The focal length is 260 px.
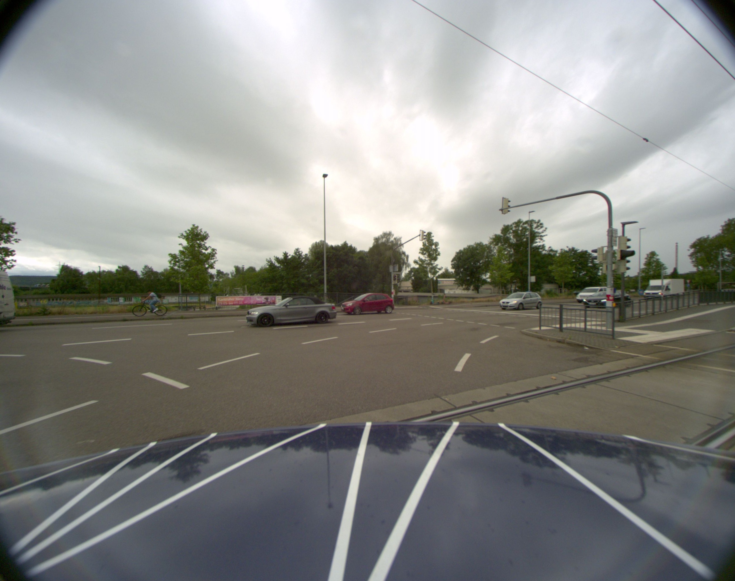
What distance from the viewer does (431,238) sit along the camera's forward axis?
29.9 m

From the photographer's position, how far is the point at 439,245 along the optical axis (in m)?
30.3

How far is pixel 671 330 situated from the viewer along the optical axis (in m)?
10.2

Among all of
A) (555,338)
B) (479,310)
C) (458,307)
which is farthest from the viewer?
(458,307)

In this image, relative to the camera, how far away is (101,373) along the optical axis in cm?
539

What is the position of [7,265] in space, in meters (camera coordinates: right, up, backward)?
(-23.83, 1.84, -17.01)

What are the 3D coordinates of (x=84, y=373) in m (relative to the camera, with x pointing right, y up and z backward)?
(-5.92, -1.67, -5.38)

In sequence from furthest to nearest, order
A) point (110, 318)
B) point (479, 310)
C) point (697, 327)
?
1. point (479, 310)
2. point (110, 318)
3. point (697, 327)

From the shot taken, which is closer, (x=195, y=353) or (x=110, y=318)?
(x=195, y=353)

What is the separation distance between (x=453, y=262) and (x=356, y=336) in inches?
2502

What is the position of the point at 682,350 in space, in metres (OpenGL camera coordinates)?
(8.50, -1.54, -7.00)

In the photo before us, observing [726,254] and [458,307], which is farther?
[726,254]

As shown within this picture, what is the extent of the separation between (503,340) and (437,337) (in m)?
2.12

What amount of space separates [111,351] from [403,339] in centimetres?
865

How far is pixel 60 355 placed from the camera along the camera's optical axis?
6950 millimetres

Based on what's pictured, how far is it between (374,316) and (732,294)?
25.1m

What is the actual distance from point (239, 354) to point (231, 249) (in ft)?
60.5

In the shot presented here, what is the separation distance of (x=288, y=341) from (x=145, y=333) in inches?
275

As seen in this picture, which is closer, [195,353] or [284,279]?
[195,353]

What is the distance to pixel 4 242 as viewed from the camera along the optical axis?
15577 millimetres

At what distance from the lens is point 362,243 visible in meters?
57.3

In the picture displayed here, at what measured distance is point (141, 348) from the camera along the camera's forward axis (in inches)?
309

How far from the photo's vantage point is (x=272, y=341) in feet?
29.0
